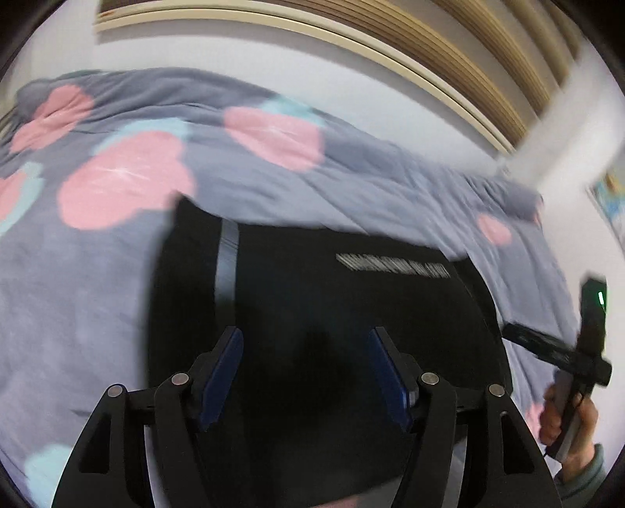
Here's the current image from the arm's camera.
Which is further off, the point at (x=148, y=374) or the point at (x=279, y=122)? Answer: the point at (x=279, y=122)
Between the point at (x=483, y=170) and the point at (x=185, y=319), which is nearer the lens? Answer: the point at (x=185, y=319)
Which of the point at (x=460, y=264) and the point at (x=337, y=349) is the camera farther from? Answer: the point at (x=460, y=264)
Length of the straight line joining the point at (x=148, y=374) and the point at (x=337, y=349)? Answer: 0.182 meters
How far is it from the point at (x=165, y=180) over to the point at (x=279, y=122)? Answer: 0.303 meters
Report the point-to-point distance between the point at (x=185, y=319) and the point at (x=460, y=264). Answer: 0.509 meters
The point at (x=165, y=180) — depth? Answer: 0.300 meters
